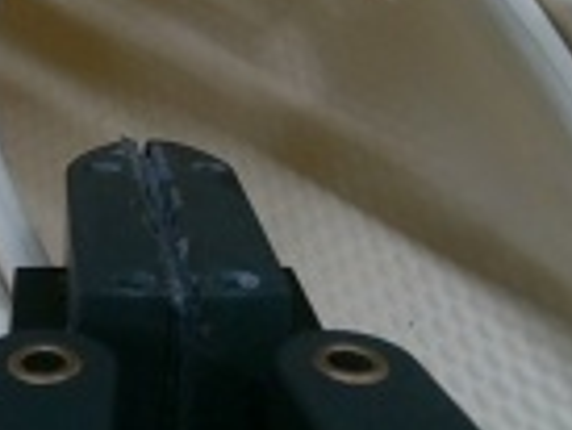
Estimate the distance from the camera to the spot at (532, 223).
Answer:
17.3 cm, roughly.
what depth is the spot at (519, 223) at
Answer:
Depth: 17.5 cm.
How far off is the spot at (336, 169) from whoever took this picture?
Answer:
Estimated at 18.6 cm.
